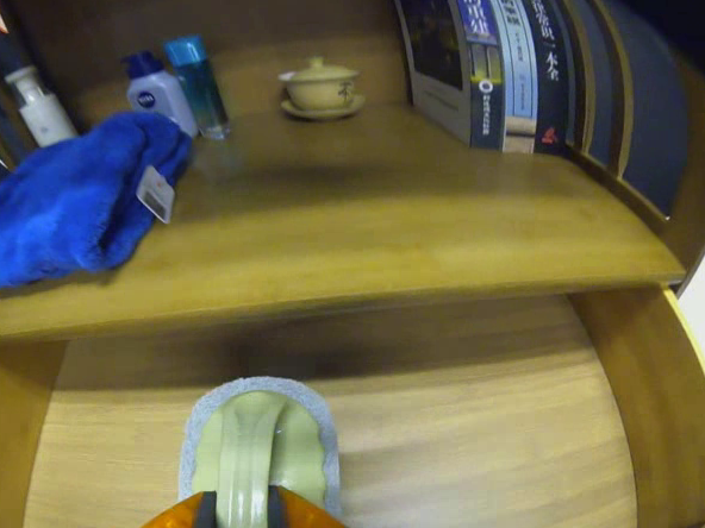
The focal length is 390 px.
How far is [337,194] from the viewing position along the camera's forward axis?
275 millimetres

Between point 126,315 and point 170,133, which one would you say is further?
point 170,133

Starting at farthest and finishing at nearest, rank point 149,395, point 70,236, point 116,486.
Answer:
point 149,395 > point 116,486 > point 70,236

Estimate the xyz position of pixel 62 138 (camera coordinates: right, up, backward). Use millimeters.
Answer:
(-293, 182, -323)

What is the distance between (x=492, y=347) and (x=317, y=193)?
202mm

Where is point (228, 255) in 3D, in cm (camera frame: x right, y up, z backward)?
(-7.3, 0.7, -22.4)

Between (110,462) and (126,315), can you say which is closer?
(126,315)

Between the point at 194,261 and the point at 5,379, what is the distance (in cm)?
21.1

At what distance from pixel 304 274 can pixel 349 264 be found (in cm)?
2.5

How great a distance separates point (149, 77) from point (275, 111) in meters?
0.172

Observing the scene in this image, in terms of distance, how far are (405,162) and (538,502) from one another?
1.037ft

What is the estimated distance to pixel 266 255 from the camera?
22.3cm

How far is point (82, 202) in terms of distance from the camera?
0.627 ft

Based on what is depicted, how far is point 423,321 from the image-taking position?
0.335 metres

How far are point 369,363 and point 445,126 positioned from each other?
28.4 centimetres

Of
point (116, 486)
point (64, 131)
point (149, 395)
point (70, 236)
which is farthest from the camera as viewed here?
point (64, 131)

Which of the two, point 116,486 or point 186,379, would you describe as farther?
point 186,379

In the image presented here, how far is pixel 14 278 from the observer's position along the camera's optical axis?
189mm

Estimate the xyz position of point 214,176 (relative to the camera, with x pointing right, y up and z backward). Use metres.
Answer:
(-0.112, 0.091, -0.317)

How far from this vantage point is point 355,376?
290mm

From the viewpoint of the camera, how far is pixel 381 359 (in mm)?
303

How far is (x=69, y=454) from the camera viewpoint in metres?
0.226

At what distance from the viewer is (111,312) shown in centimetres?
19.1
